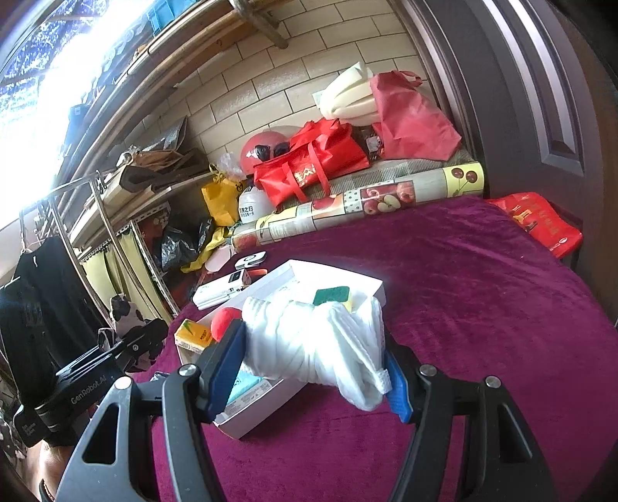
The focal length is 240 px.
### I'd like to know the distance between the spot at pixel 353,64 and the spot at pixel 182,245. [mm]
~1197 mm

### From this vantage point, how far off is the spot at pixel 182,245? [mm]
~1050 mm

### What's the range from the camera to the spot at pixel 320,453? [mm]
~182 mm

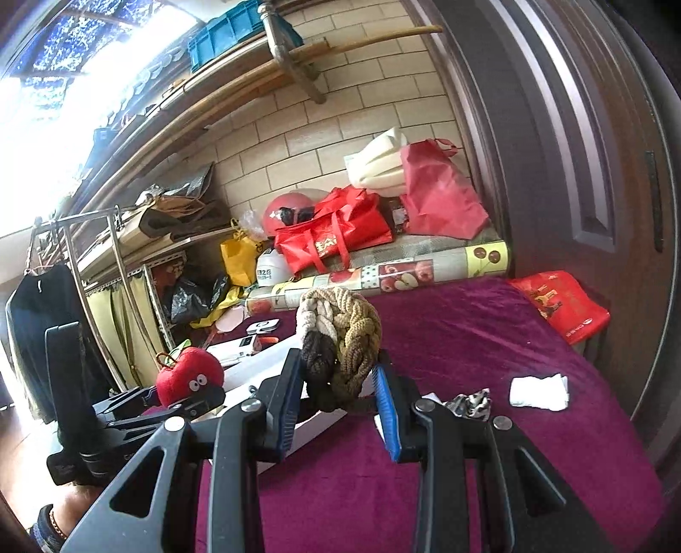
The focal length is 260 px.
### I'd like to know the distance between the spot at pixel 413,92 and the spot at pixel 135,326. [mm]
~1885 mm

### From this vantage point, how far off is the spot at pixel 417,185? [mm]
~762 mm

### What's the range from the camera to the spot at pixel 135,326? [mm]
~1145 mm

